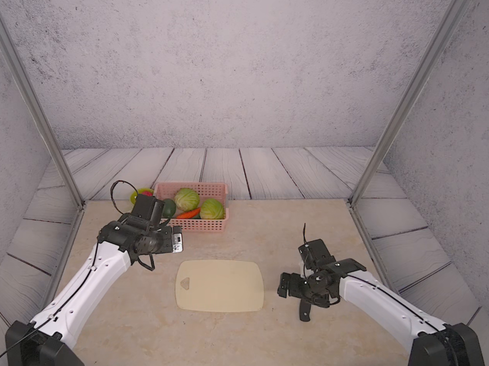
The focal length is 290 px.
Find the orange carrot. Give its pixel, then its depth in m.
(189, 214), 1.153 m
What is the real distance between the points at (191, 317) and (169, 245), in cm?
31.1
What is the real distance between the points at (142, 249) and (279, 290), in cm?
43.0
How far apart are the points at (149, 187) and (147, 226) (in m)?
0.641
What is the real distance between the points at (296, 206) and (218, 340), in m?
0.653
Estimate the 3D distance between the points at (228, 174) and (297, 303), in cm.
54.8
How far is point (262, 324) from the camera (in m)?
0.896
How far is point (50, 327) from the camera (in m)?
0.428
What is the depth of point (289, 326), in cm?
88.9
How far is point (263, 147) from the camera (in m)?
1.076
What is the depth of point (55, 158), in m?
1.074
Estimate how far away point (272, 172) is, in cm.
115.9
